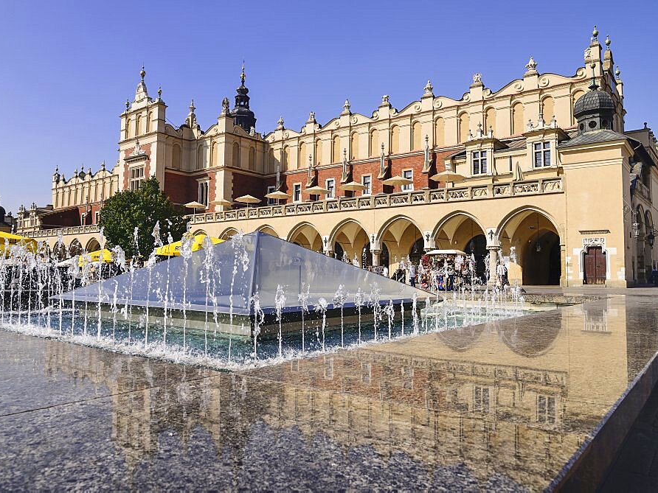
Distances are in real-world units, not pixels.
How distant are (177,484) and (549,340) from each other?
403cm

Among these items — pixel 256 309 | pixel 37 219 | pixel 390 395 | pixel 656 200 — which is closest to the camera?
pixel 390 395

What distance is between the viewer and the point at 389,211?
26.2 m

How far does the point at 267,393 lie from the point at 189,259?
292 inches

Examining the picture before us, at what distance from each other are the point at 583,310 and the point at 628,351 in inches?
185

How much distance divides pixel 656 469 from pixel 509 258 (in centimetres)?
2235

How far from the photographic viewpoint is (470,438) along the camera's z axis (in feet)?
6.32

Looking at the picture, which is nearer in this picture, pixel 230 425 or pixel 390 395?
pixel 230 425

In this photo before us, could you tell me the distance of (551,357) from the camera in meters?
3.67

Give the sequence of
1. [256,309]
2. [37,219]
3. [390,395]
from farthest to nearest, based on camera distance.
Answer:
[37,219], [256,309], [390,395]

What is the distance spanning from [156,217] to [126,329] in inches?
907

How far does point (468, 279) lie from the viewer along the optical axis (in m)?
23.5

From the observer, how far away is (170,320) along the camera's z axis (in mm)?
8341

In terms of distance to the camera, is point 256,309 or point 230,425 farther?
point 256,309

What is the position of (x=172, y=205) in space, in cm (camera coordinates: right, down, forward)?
(-1026, -266, 3148)

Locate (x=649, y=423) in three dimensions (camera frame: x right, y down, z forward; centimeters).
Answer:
(233, 129, 345)

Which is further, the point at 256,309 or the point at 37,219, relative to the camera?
the point at 37,219

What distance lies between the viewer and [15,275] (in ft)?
56.9

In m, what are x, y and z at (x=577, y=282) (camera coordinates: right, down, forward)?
(10.87, 1.58, 20.77)

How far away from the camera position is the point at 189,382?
9.71ft

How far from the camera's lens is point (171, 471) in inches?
65.5

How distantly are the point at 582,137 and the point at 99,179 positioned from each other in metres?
44.8

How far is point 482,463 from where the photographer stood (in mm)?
1680
